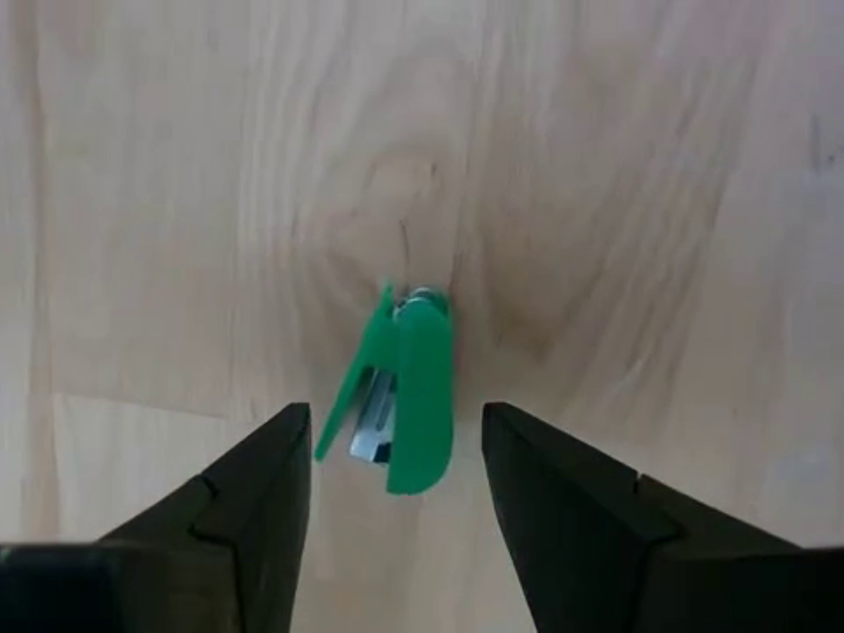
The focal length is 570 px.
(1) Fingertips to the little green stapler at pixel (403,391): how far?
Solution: 0.6 cm
